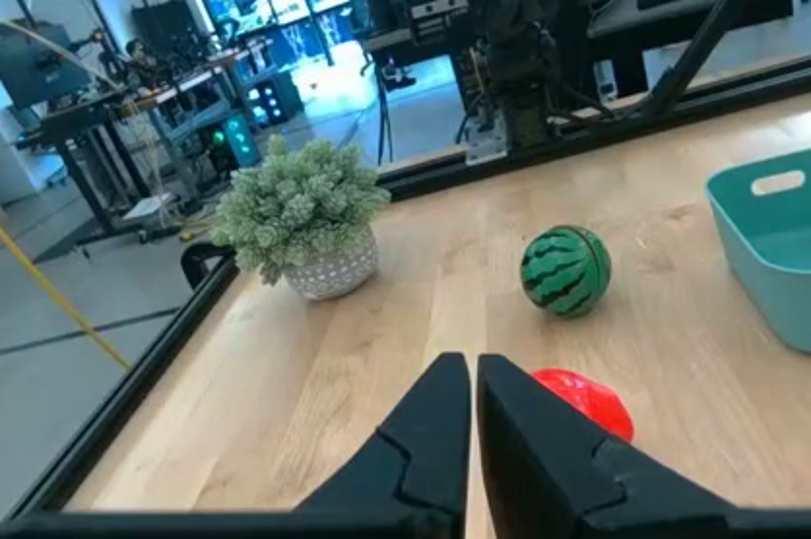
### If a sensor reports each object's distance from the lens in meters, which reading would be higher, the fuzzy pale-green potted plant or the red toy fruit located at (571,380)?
The fuzzy pale-green potted plant.

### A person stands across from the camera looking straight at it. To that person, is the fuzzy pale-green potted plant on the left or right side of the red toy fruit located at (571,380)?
Right.

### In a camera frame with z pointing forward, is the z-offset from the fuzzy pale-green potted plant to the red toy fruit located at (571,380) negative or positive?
Negative.

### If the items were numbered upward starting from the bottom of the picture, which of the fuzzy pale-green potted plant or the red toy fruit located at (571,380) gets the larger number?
The fuzzy pale-green potted plant.

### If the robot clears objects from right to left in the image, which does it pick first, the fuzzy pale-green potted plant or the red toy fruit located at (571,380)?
The red toy fruit.

